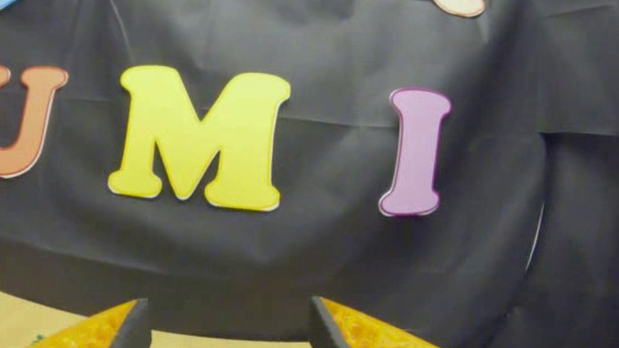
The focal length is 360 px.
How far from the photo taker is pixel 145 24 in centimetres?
66.0

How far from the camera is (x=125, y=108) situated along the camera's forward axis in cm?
64.4

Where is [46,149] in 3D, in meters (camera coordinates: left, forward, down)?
(0.540, 0.588, -0.051)

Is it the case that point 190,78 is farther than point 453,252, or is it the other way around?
point 453,252

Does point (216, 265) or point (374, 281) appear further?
point (374, 281)

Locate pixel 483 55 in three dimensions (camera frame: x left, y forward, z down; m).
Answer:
(-0.475, 0.800, -0.326)

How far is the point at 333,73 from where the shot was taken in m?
0.747

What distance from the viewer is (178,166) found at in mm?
661

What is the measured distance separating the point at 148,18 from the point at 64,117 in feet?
1.047

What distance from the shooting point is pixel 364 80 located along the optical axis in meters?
0.759

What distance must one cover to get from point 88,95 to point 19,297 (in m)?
0.578

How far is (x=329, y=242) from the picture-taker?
719 millimetres

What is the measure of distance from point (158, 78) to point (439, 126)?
629 mm

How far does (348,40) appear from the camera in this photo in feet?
2.505

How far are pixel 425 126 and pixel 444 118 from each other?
62mm

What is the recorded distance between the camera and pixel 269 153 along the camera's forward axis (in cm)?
70.2

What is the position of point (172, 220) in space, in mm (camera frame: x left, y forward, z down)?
(263, 653, 107)

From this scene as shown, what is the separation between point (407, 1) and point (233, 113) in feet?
1.846

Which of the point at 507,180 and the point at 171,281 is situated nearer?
the point at 171,281

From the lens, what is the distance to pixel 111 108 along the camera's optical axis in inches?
25.03

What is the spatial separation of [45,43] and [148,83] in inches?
11.93
